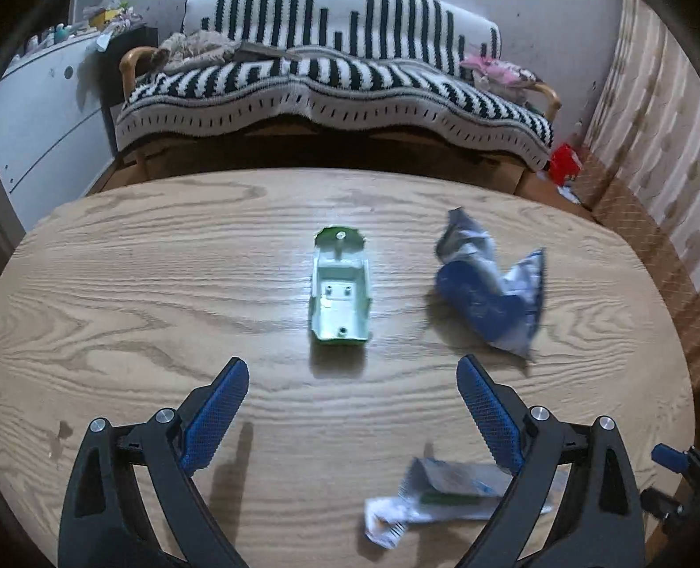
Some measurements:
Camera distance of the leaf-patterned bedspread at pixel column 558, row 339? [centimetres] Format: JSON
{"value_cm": null}
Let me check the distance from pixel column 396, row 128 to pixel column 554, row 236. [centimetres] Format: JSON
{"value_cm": 61.8}
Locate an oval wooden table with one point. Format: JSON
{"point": [128, 272]}
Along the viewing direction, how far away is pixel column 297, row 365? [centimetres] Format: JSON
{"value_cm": 14.8}
